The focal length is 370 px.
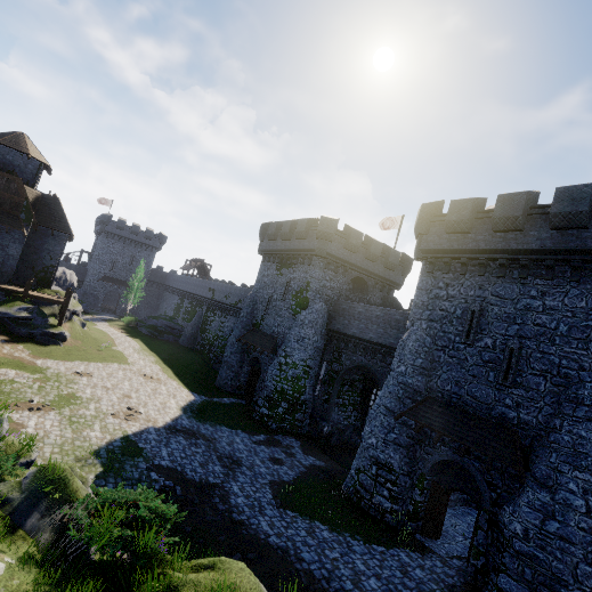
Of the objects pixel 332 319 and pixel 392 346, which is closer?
pixel 392 346

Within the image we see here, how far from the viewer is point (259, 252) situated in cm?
3773

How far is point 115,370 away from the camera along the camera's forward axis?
1179 inches

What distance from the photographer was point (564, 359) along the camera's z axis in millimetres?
14757

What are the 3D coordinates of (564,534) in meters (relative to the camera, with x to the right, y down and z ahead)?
(9.18, 8.16, 12.65)

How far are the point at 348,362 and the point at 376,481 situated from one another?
10690mm

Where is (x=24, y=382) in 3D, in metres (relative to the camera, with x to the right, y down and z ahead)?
(-16.07, 5.12, 21.81)

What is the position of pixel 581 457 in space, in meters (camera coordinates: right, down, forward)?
(10.19, 5.78, 13.14)

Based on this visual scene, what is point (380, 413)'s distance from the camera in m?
20.0

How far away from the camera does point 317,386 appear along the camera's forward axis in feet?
96.8

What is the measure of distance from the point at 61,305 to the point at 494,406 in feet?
120

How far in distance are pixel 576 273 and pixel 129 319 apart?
186ft

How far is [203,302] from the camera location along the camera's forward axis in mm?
55763

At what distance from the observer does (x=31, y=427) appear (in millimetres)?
16781

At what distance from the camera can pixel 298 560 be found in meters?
13.4

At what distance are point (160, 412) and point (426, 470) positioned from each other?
52.6 feet

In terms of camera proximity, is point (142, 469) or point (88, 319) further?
point (88, 319)

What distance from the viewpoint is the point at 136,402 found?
24.0m

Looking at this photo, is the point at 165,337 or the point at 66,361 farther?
the point at 165,337

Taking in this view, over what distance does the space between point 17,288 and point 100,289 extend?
3749cm

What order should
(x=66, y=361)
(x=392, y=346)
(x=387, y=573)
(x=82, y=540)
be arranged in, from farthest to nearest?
1. (x=66, y=361)
2. (x=392, y=346)
3. (x=387, y=573)
4. (x=82, y=540)

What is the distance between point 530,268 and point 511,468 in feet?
28.5

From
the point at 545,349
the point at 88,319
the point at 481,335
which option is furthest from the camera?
the point at 88,319
